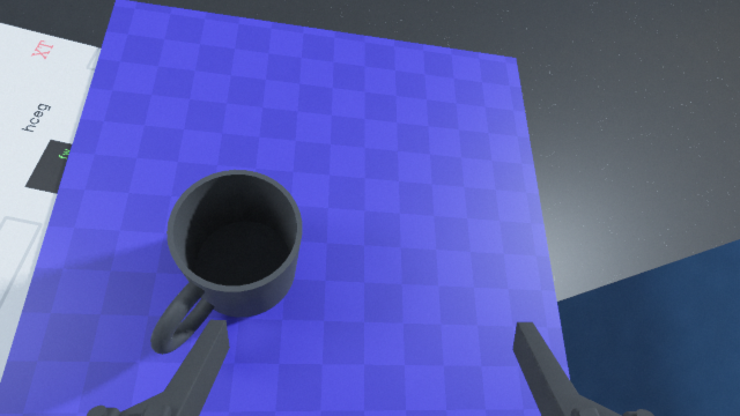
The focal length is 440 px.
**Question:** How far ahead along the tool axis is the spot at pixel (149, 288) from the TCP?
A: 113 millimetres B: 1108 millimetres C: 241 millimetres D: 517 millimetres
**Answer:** A: 113 millimetres

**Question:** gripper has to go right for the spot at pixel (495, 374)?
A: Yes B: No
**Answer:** A: Yes

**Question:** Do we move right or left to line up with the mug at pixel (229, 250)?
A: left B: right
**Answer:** A: left

